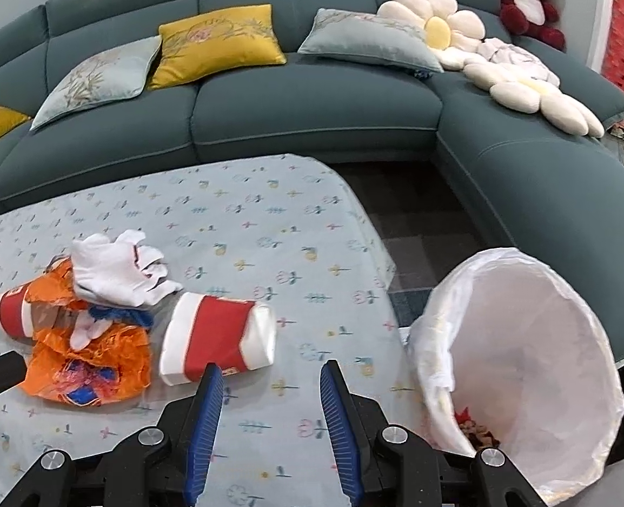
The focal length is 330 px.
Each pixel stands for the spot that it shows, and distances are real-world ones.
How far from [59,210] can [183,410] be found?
51.9 centimetres

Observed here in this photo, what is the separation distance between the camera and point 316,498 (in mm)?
198

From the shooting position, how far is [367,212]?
1105 millimetres

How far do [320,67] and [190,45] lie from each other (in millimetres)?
425

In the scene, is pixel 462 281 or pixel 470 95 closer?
pixel 462 281

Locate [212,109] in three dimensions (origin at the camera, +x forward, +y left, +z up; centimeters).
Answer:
(80.9, 25.2, 39.1)

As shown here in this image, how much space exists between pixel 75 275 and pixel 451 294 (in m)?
0.346

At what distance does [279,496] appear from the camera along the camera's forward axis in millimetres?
198

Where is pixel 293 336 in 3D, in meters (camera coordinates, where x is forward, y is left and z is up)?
(0.294, 0.016, -0.074)

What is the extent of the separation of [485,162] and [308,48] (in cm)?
61.6

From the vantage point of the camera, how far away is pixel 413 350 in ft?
0.892

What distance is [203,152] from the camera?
2.760ft

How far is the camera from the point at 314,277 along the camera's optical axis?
340 mm

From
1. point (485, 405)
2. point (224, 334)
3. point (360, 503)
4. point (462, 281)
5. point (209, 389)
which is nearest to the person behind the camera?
point (360, 503)

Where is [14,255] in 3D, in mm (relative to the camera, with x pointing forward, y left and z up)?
(362, 447, 12)

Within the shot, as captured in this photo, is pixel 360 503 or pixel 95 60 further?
pixel 95 60

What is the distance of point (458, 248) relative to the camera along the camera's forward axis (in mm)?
1009

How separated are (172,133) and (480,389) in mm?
884

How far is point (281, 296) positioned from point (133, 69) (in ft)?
3.220

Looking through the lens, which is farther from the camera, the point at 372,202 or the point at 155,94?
the point at 372,202

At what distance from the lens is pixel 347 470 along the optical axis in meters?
0.075

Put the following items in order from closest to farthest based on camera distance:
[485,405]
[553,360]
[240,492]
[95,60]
[240,492] → [553,360] → [485,405] → [95,60]

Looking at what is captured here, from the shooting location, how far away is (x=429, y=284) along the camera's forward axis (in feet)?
2.997
